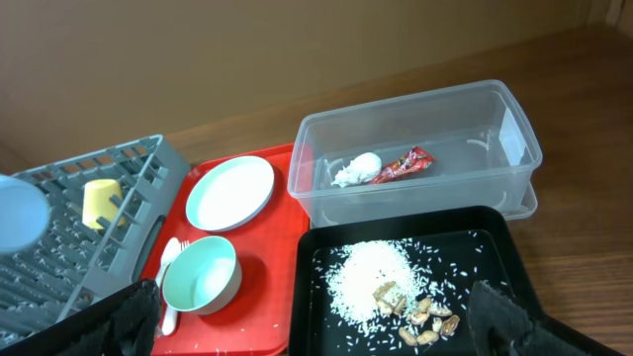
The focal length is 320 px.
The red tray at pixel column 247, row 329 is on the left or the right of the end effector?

Left.

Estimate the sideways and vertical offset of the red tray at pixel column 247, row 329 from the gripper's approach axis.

0.091 m to the left and 0.298 m down.

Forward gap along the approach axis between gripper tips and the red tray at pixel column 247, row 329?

0.236 m.

